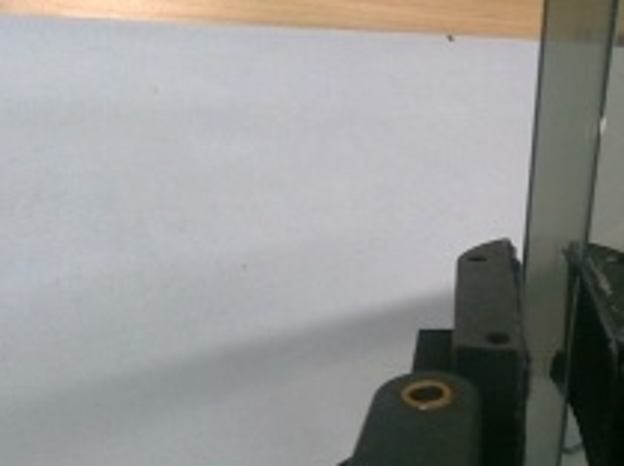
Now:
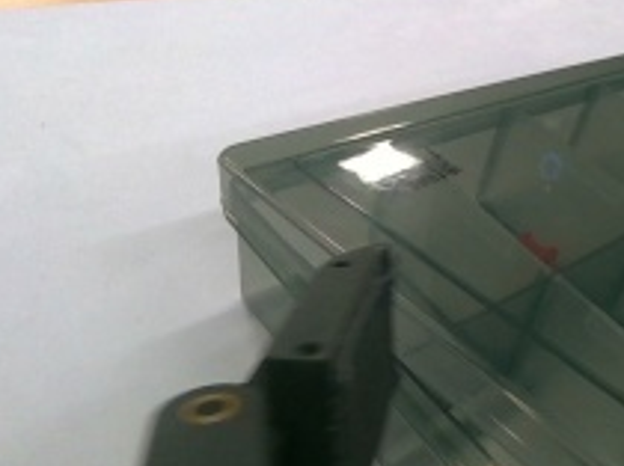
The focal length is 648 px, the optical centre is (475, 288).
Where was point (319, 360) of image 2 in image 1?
on the gripper
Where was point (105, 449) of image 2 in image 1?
out of view
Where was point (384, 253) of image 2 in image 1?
on the gripper
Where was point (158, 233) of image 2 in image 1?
out of view
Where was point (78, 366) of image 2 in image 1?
out of view
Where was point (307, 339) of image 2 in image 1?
on the gripper
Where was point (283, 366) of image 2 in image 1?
on the gripper
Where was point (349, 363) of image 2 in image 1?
on the gripper
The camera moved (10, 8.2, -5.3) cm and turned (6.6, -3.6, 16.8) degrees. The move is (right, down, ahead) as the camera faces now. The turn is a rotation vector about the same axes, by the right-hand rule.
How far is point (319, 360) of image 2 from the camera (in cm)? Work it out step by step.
Same point in image 1: it moves with the camera, so can't triangulate
Estimated depth ~ 7.3 cm
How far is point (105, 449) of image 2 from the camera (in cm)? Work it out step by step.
Same point in image 1: out of view, so can't triangulate
Estimated depth ~ 14.3 cm
